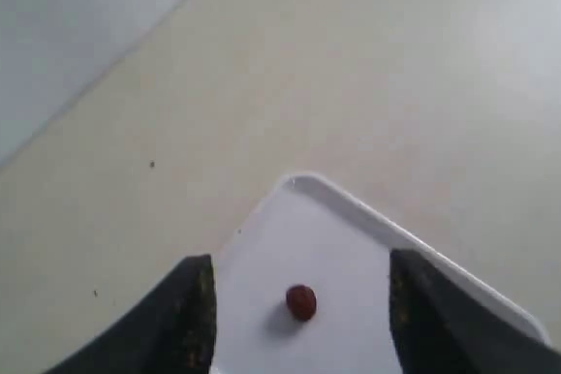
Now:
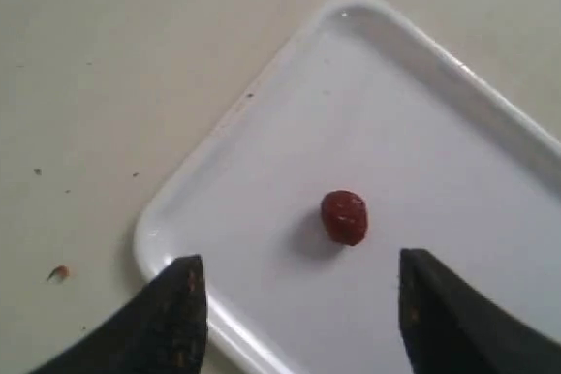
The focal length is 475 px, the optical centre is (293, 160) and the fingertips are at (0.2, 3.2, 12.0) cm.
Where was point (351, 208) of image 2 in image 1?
[305, 294]
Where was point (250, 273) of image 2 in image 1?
[239, 347]
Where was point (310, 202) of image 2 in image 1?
[279, 296]
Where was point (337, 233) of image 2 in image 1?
[296, 313]
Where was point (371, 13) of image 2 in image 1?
[311, 179]
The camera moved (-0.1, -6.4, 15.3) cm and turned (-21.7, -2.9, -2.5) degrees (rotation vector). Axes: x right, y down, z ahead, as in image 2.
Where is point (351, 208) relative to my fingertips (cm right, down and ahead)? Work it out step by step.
Match in image 1: (305, 294)
Lens distortion: small
Without the rotation = (305, 294) rotated by (21.7, 2.9, 2.5) degrees = (327, 112)
Shift in y = 112 - 208 = -96 px
Pixels from centre = 112 - 160 = -48 px
Depth = (focal length × move down - pixels from centre × move ahead) / shift = (475 × (-6.4) - (-48) × 15.3) / (-96) = (-3040 - (-734.4)) / (-96) = -2305.6 / (-96) = 24.0 cm
Right of the camera = (x - centre x) × depth / focal length = (351 - 293) × 24.0 / 475 = 2.9 cm
Down from the camera = (y - centre y) × depth / focal length = (208 - 160) × 24.0 / 475 = 2.4 cm
Offset = (right, down, depth) - fingertips = (2.9, 2.4, 24.0) - (0.2, 3.2, 12.0) = (2.7, -0.8, 12.0) cm
Between the fingers? no
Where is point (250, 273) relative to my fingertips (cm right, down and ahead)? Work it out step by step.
Match in image 1: (239, 347)
Lens distortion: small
Without the rotation = (239, 347) rotated by (21.7, 2.9, 2.5) degrees = (263, 156)
Shift in y = 156 - 273 = -117 px
Pixels from centre = 156 - 160 = -4 px
Depth = (focal length × move down - pixels from centre × move ahead) / shift = (475 × (-6.4) - (-4) × 15.3) / (-117) = (-3040 - (-61.2)) / (-117) = -2978.8 / (-117) = 25.5 cm
Right of the camera = (x - centre x) × depth / focal length = (250 - 293) × 25.5 / 475 = -2.3 cm
Down from the camera = (y - centre y) × depth / focal length = (273 - 160) × 25.5 / 475 = 6.1 cm
Offset = (right, down, depth) - fingertips = (-2.3, 6.1, 25.5) - (0.2, 3.2, 12.0) = (-2.5, 2.9, 13.5) cm
Between the fingers? no
